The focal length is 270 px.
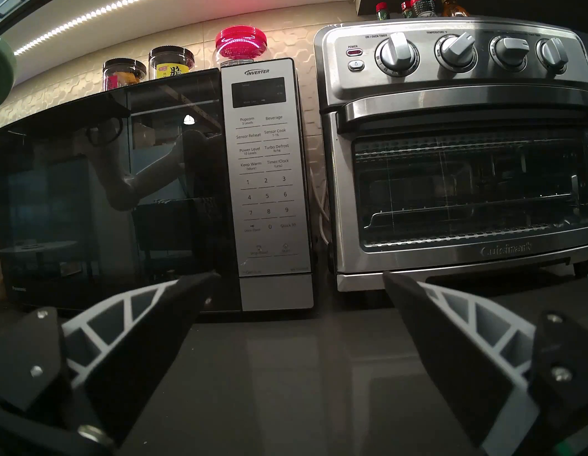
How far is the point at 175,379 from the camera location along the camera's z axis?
22.5 cm

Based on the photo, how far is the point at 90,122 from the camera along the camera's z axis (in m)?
0.31

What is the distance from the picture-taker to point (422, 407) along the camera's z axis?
170mm

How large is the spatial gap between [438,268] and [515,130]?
7.45 inches

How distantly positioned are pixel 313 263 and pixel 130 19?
796 millimetres

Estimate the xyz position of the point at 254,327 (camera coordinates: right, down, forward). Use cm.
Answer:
(-4.6, 11.5, 31.5)

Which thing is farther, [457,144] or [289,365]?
[457,144]

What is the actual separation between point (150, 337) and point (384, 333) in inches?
9.95

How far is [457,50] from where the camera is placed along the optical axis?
0.841 ft

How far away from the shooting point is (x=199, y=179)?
310 millimetres

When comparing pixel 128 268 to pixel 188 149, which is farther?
pixel 128 268

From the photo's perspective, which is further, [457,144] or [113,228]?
[113,228]

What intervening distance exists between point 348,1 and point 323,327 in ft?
2.60

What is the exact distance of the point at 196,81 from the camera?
0.974 feet

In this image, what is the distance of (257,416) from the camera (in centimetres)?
18.1

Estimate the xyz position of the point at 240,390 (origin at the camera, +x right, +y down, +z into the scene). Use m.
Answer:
(-0.043, 0.130, 0.210)

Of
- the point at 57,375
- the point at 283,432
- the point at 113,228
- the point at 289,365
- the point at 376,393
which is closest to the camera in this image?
the point at 57,375

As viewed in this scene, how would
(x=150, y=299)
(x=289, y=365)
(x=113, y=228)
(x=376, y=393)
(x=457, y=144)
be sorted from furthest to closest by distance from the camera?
(x=113, y=228)
(x=457, y=144)
(x=289, y=365)
(x=376, y=393)
(x=150, y=299)

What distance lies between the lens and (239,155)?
302 millimetres

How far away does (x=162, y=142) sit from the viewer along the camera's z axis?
1.010ft

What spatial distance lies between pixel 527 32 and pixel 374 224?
1.026ft

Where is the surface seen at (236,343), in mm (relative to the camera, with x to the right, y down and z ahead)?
(-60, 122, 284)

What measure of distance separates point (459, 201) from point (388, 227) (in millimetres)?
88
